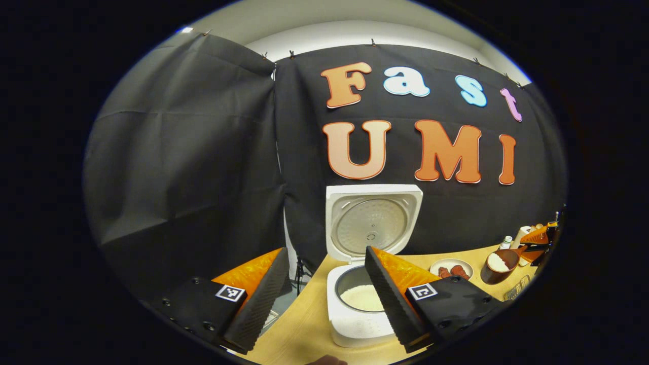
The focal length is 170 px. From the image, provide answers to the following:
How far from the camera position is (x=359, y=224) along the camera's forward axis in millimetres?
381

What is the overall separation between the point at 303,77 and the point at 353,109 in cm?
45.4

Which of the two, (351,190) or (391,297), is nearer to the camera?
(391,297)

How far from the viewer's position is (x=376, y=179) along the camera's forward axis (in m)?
0.732

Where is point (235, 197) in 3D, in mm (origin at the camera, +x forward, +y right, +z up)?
(630, -392, -67)

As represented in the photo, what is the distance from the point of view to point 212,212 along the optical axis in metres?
0.510

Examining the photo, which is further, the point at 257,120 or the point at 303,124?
the point at 303,124

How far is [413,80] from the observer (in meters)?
0.574

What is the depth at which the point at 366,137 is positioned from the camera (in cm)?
72.7

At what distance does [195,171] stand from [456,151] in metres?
1.078

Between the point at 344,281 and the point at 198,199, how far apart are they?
1.867 feet

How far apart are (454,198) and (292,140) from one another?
93.5 centimetres

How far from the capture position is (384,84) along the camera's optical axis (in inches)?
25.30

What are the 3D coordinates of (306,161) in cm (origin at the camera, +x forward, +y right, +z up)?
(90.4, -10.2, 14.5)

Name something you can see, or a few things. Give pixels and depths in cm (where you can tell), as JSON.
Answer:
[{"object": "spoon", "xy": [499, 263]}, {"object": "open cooker", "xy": [362, 304], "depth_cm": 31.6}]

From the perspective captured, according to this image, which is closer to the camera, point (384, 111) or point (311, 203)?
point (384, 111)

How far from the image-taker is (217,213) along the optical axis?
0.534 m

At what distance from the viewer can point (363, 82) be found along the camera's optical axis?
2.246 feet
